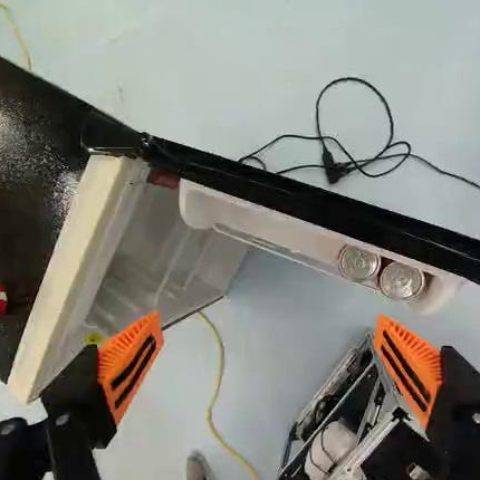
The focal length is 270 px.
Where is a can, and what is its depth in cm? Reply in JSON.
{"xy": [358, 265], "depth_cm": 35.9}
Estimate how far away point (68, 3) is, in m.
1.287
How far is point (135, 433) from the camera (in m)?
1.374
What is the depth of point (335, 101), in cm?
103.5
